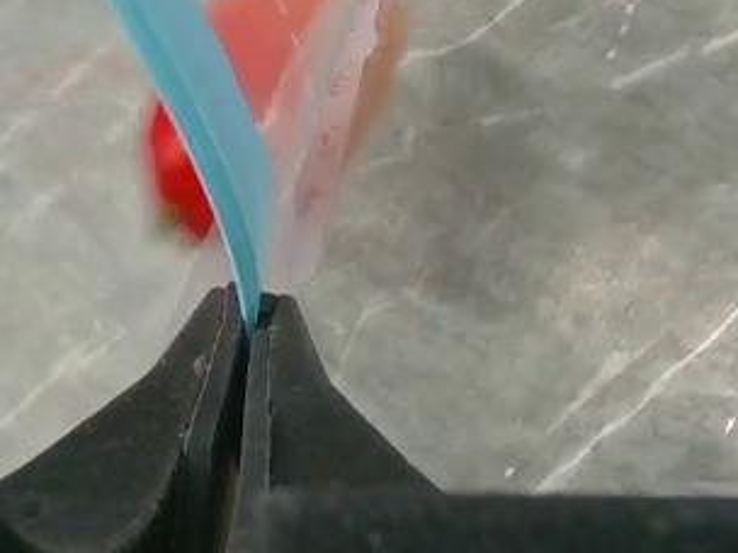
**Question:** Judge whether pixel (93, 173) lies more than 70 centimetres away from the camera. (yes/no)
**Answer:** No.

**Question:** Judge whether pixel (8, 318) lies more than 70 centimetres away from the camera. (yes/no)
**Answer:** No.

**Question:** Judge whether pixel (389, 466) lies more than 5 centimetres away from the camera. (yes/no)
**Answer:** Yes.

